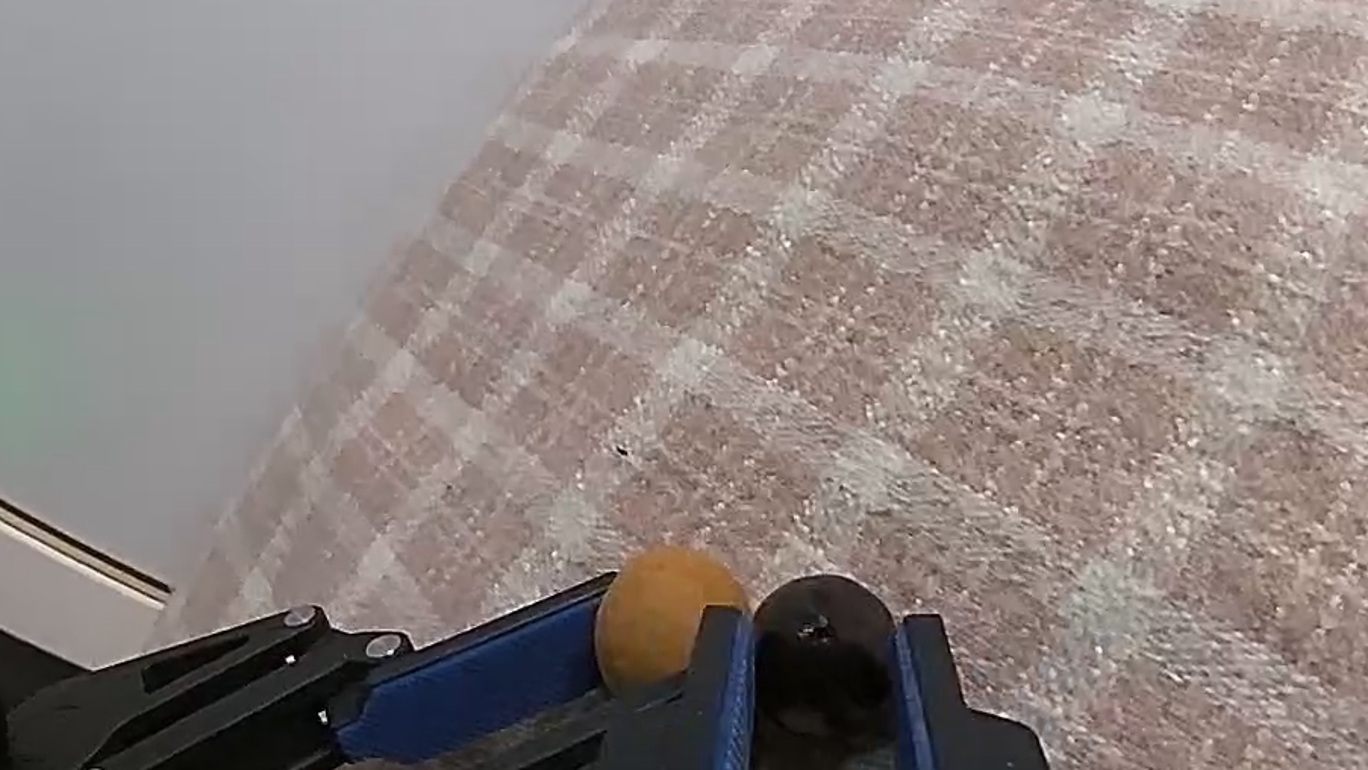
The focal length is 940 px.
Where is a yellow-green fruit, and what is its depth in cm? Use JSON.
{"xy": [655, 607], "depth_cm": 14.1}
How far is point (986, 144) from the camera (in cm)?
17.3
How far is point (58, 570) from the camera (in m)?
0.248
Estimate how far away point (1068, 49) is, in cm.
17.5
